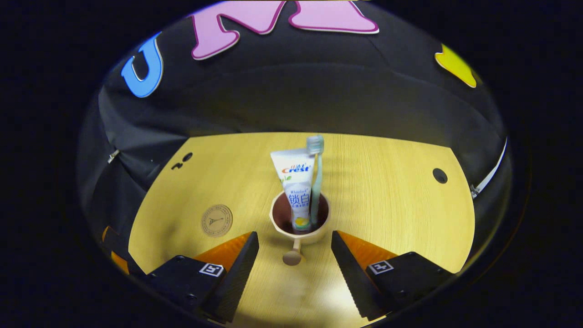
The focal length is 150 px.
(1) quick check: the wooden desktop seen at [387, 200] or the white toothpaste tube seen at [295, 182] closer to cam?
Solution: the white toothpaste tube
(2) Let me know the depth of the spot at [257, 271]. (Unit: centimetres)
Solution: approximately 19.3 cm
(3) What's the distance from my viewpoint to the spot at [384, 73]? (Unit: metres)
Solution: approximately 0.184 m
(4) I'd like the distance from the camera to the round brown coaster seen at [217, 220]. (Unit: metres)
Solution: approximately 0.279 m
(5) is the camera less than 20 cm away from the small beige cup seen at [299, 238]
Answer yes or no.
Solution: yes
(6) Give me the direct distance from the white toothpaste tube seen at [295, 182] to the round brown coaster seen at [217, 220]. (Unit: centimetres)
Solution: approximately 23.6 cm
